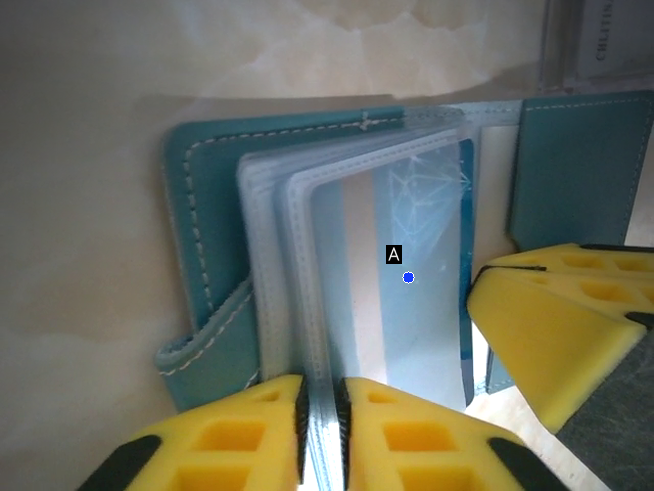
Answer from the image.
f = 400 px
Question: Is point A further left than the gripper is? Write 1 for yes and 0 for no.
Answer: 0

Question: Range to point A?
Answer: 9.8 centimetres.

